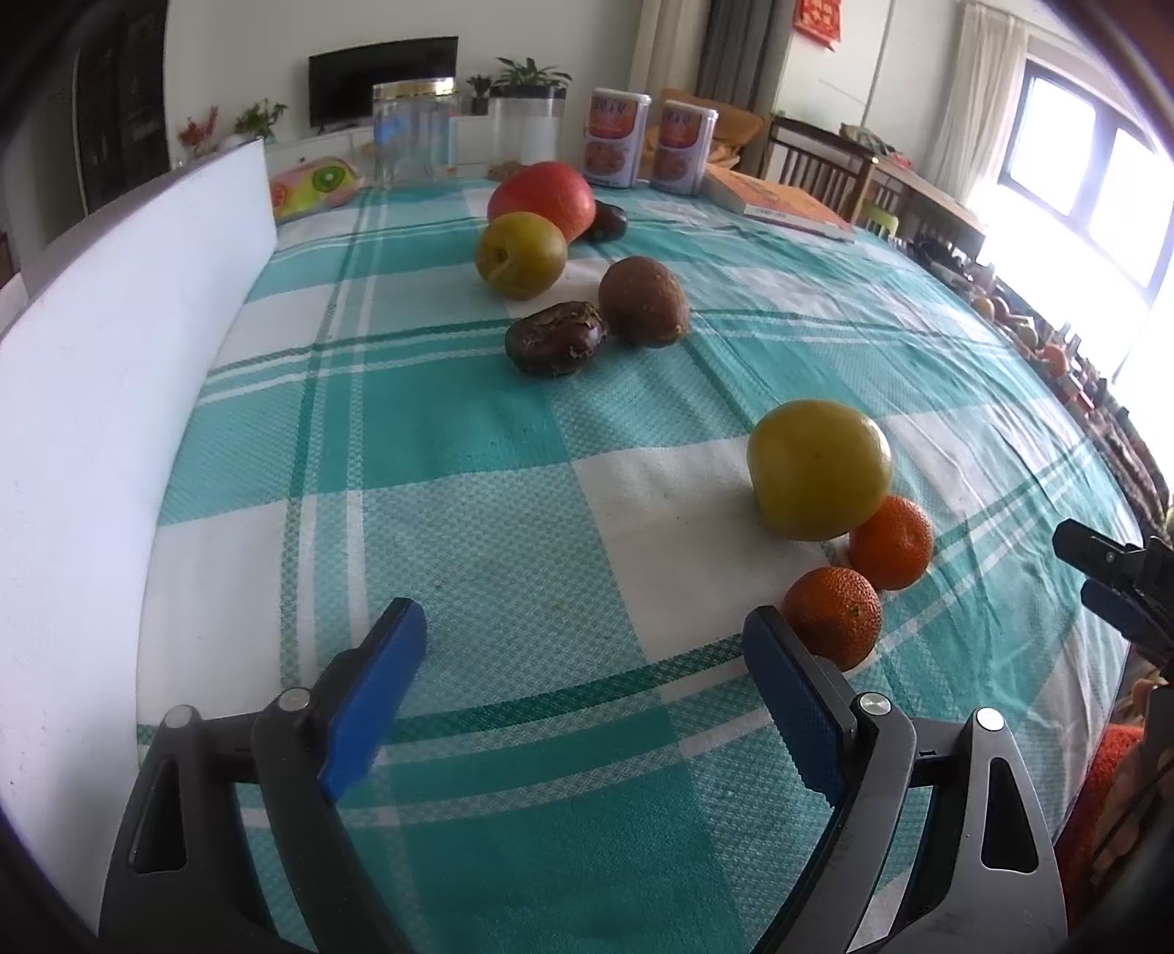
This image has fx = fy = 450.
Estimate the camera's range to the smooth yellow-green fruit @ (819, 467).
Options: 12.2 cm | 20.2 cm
12.2 cm
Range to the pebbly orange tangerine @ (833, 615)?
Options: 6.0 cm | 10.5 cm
10.5 cm
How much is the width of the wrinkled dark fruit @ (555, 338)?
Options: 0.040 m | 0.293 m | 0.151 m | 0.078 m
0.040 m
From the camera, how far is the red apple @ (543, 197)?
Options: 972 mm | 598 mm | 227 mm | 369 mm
227 mm
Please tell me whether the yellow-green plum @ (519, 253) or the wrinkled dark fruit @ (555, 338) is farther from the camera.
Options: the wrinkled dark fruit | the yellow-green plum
the yellow-green plum
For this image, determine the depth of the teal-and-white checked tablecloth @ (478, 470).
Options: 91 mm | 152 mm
152 mm
